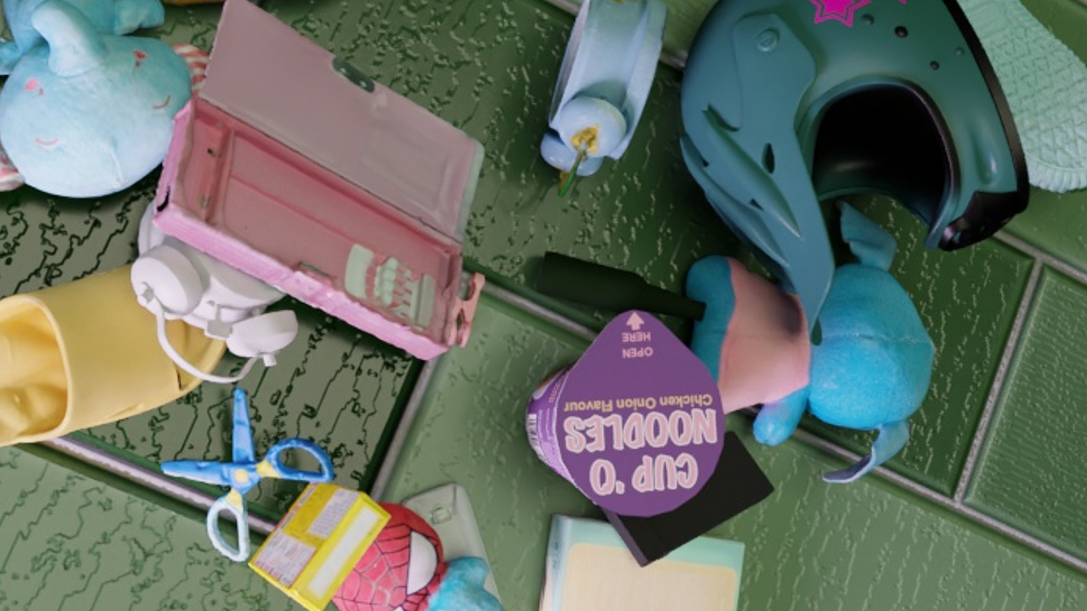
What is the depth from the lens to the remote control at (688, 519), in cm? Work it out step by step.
Edges: (625, 545), (754, 459)
True span parallel to the image plane ≈ 11.3 cm
Apparent span = √((754 − 625)² + (545 − 459)²) = 155 px
Focal length ≈ 1430 px
Depth = focal length × true span ÷ apparent span = 1430 × 11.3 ÷ 155 = 104.3 cm
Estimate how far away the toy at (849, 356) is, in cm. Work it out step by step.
Edges: (739, 262), (828, 483)
True span parallel to the image plane ≈ 17.9 cm
Apparent span = √((828 − 739)² + (483 − 262)²) = 238 px
Depth = focal length × true span ÷ apparent span = 1430 × 17.9 ÷ 238 = 107.6 cm
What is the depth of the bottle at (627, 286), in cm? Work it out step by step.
Edges: (532, 270), (704, 314)
True span parallel to the image plane ≈ 12.9 cm
Apparent span = √((704 − 532)² + (314 − 270)²) = 178 px
Depth = focal length × true span ÷ apparent span = 1430 × 12.9 ÷ 178 = 103.6 cm
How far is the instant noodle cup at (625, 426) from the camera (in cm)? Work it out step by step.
Edges: (573, 363), (701, 489)
True span parallel to the image plane ≈ 12.7 cm
Apparent span = √((701 − 573)² + (489 − 363)²) = 180 px
Depth = focal length × true span ÷ apparent span = 1430 × 12.7 ÷ 180 = 100.9 cm
